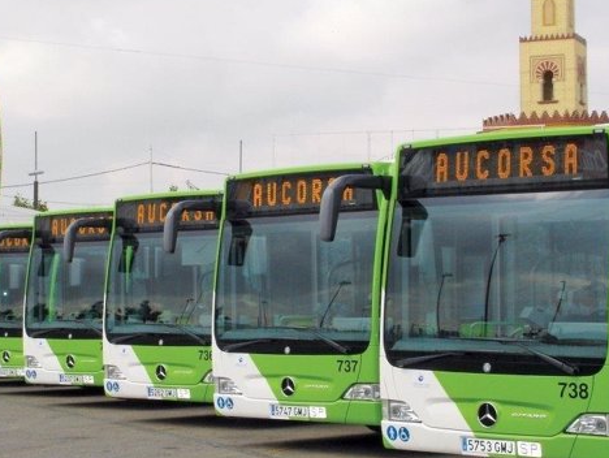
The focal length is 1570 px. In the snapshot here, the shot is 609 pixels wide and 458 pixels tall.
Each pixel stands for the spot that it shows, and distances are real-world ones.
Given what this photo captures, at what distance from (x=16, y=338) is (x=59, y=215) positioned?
9.12 ft

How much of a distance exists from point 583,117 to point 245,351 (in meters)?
46.4

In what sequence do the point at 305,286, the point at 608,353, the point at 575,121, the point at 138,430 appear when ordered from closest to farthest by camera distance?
the point at 608,353 < the point at 305,286 < the point at 138,430 < the point at 575,121

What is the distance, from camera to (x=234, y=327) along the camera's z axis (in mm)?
15646

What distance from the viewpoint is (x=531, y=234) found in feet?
38.1

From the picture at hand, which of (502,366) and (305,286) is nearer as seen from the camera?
(502,366)

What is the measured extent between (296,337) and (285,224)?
115 cm

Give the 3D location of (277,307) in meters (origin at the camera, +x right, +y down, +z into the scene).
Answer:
(-0.26, 0.77, 15.28)

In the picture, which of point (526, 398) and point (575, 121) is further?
point (575, 121)

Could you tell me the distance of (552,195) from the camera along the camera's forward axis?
38.0 ft

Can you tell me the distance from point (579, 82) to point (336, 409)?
54024 mm

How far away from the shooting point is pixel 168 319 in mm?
18762

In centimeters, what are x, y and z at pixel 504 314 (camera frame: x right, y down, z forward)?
(147, 63, 1167)

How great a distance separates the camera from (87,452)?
1523 centimetres

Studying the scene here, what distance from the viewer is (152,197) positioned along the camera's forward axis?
772 inches

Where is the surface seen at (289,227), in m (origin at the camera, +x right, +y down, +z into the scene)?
(-0.15, -0.02, 15.35)

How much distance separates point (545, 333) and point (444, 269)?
3.61 feet

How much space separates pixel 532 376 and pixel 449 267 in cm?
118

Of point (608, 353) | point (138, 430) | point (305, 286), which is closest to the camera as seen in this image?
point (608, 353)

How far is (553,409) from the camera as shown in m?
11.2

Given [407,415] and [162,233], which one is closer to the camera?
[407,415]

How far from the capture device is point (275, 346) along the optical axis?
15165mm

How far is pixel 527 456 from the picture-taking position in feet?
37.3
